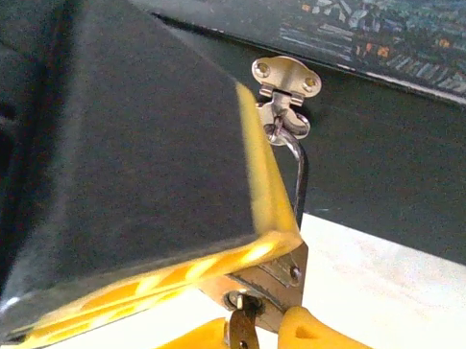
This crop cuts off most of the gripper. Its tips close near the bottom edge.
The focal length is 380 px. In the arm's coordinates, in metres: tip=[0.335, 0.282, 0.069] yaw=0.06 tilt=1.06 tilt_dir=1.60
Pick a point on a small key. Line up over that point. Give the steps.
Small key: pixel (245, 341)
Going straight down, the gripper lands at: (249, 339)
Offset right in the picture ≈ -0.002 m
Offset up in the picture ≈ -0.004 m
Picture right, in the arm's axes = (cos(yaw), sin(yaw)) = (cos(0.06), sin(0.06)) = (0.998, 0.060)
Picture up, in the arm's axes = (-sin(yaw), cos(yaw)) = (-0.060, 0.998)
Move = offset right × picture right + offset up × picture up = -0.002 × (0.998, 0.060) + (-0.004) × (-0.060, 0.998) = (-0.002, -0.004) m
New position = tip + move = (0.335, 0.282) + (-0.002, -0.004) = (0.333, 0.278) m
Length of the move = √((-0.002)² + (-0.004)²) = 0.004 m
Lined up before the move (within 0.02 m)? 0.004 < 0.02, so yes
